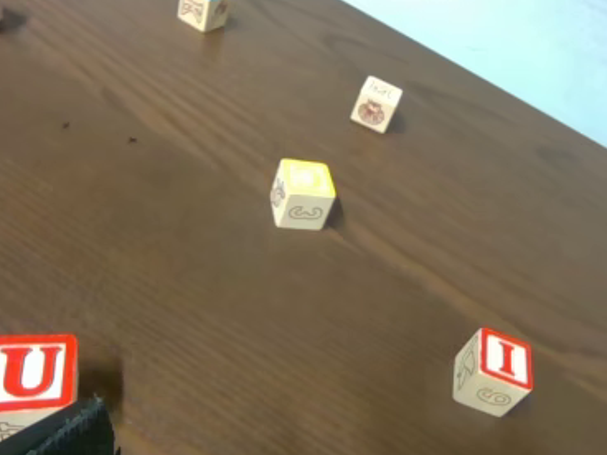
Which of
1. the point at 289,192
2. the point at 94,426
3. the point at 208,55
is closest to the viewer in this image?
the point at 94,426

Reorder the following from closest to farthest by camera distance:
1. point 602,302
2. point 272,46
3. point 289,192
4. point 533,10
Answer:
point 289,192 → point 602,302 → point 272,46 → point 533,10

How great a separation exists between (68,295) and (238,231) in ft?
0.316

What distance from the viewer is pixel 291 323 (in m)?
0.281

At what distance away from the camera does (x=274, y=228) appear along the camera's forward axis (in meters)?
0.328

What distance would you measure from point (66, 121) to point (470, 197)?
285 mm

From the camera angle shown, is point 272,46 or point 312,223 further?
point 272,46

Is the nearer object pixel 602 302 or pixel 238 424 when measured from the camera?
pixel 238 424

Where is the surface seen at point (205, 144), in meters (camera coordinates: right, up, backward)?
(-0.064, 0.055, -0.365)

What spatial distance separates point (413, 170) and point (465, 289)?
11.6cm

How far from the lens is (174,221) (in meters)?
0.311

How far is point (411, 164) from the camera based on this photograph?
41.9 cm

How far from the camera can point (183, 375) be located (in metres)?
0.247

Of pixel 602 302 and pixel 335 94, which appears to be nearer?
pixel 602 302

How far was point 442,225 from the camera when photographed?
1.230ft

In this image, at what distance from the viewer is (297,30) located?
0.526 metres

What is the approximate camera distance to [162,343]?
0.256 m

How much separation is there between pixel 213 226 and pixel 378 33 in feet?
1.185

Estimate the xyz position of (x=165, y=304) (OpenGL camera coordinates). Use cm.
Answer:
(-6.7, -3.8, -27.2)

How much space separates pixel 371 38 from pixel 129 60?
26.4cm

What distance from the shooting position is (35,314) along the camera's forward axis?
0.251m

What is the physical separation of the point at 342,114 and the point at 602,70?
30.1cm

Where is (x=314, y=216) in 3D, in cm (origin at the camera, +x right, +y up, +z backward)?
(0.7, 0.6, -32.6)
